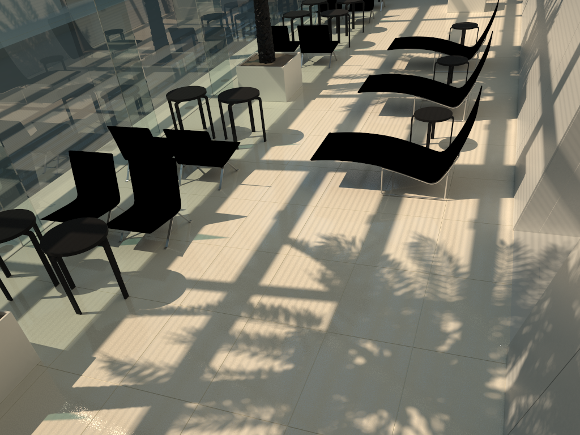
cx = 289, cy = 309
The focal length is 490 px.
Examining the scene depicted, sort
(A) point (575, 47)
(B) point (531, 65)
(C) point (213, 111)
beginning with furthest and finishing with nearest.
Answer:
(C) point (213, 111) > (B) point (531, 65) > (A) point (575, 47)

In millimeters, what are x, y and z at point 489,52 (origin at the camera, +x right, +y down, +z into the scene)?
(4439, -5714, 10978)

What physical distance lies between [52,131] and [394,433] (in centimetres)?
593

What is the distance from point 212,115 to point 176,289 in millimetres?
5368

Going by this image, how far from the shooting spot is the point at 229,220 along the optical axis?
6.53m

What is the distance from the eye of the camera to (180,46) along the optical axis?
29.6 feet

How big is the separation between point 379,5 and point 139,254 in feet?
45.7

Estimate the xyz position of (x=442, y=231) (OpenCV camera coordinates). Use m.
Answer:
(1.82, -0.92, 5.89)

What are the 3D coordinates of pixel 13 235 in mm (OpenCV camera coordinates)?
(-2903, -771, 5180)

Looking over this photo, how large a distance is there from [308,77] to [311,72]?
0.36 meters

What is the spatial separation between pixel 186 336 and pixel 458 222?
11.6ft

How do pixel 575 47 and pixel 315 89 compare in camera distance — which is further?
pixel 315 89

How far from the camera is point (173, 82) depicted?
9.00 m

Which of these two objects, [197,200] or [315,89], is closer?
[197,200]

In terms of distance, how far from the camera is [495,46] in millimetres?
11260

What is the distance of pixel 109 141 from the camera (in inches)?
303

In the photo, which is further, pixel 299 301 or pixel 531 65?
pixel 531 65

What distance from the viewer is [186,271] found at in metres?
5.74

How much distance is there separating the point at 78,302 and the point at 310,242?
9.01 ft

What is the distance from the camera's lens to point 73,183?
7145 mm

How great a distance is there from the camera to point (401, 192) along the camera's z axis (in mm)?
6677

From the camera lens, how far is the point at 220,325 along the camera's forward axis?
499 cm

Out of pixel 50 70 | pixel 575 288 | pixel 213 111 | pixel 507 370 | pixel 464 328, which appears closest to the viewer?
pixel 575 288
